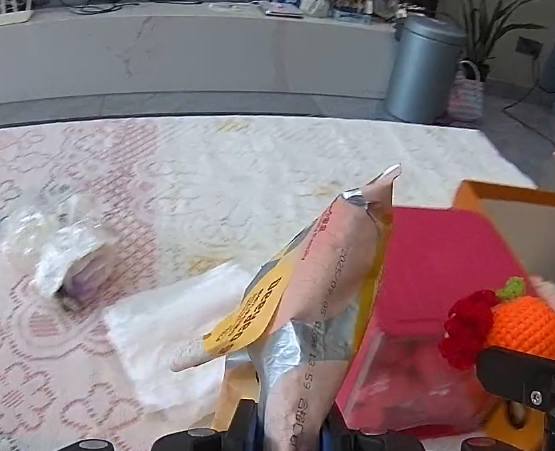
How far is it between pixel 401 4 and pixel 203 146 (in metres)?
1.666

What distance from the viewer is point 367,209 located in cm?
15.6

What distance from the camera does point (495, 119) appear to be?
2.054 metres

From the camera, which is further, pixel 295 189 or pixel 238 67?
pixel 238 67

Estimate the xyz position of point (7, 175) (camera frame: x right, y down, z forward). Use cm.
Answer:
(-30.8, -6.6, 51.0)

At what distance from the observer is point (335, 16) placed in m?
1.814

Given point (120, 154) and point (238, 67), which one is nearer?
point (120, 154)

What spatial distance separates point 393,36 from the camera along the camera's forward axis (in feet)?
5.913

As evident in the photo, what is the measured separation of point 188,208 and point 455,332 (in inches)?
14.30

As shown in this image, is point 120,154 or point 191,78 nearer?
point 120,154

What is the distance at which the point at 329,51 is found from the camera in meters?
1.797

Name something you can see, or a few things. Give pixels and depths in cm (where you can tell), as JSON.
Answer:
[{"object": "crumpled clear wrapper", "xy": [70, 254]}, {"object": "white cloth", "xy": [173, 327], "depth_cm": 34.1}]

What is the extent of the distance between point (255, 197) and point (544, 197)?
290 millimetres

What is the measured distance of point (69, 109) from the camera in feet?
5.245

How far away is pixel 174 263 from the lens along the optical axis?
0.431 m

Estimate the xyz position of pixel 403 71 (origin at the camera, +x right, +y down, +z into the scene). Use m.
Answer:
(0.462, -0.588, 1.766)

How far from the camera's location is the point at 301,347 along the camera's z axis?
4.95 inches

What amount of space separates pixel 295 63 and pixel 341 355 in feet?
5.877
